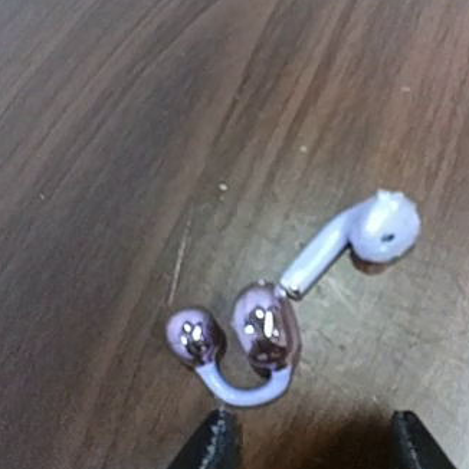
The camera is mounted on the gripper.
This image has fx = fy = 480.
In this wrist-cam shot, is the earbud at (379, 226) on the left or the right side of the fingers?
right
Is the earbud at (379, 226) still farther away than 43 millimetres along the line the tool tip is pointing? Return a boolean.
false
